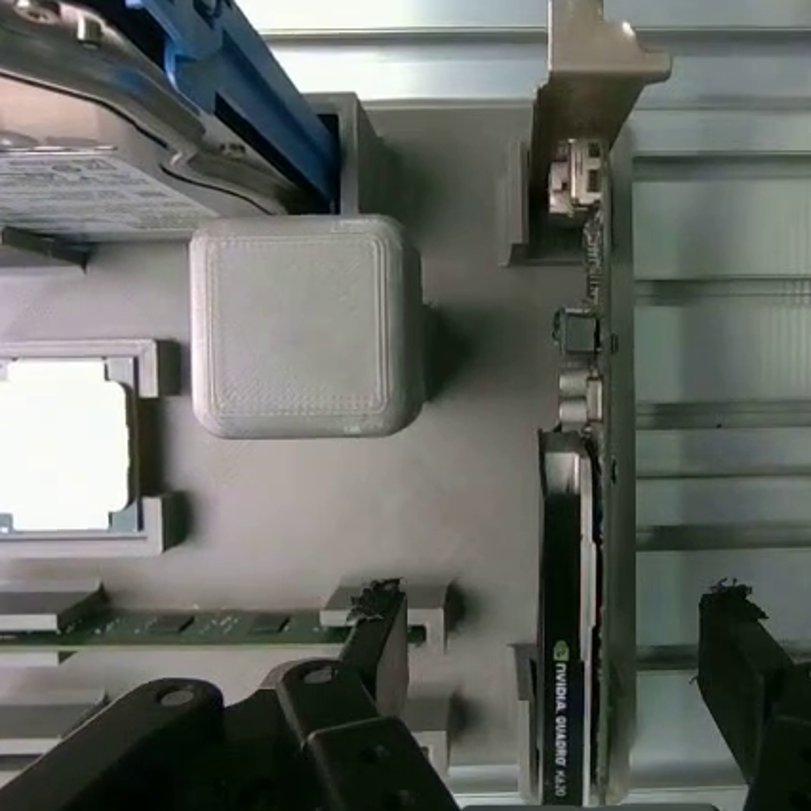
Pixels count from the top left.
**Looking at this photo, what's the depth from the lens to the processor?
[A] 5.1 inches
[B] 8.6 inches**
B

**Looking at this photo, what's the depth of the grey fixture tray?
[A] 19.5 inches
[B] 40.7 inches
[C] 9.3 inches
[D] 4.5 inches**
C

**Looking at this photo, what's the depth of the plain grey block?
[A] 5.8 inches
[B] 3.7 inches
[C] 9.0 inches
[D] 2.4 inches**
B

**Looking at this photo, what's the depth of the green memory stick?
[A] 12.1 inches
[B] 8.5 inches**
B

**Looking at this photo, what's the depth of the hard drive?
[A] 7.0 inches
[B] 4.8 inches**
B

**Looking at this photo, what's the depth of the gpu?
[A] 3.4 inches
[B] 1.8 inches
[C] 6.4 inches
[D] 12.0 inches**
C

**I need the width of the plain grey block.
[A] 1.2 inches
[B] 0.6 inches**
A

